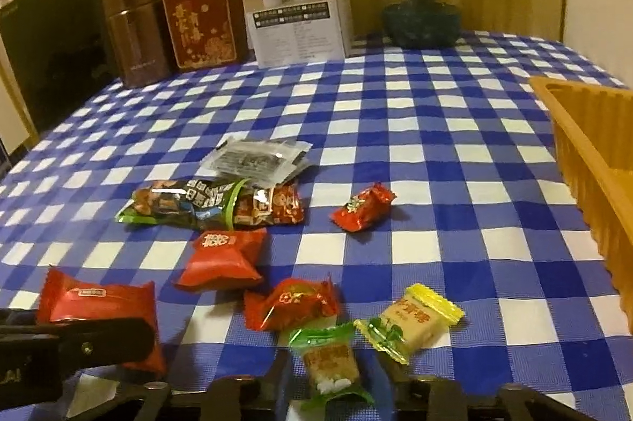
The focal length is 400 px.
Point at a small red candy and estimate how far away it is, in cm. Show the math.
Position in the image: (363, 208)
Edges: (339, 228), (390, 190)
Apparent span = √((390 - 339)² + (228 - 190)²) = 64 px
True span ≈ 4.0 cm
Distance = focal length × true span / apparent span = 400 × 4.0 / 64 = 25.0 cm
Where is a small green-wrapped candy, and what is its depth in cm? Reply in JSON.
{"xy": [332, 363], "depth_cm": 16.3}
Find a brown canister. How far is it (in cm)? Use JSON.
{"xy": [137, 34], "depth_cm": 51.4}
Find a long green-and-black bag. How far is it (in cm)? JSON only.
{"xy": [188, 205], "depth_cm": 26.1}
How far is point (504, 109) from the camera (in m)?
0.358
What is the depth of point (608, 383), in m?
0.147
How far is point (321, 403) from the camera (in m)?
0.158
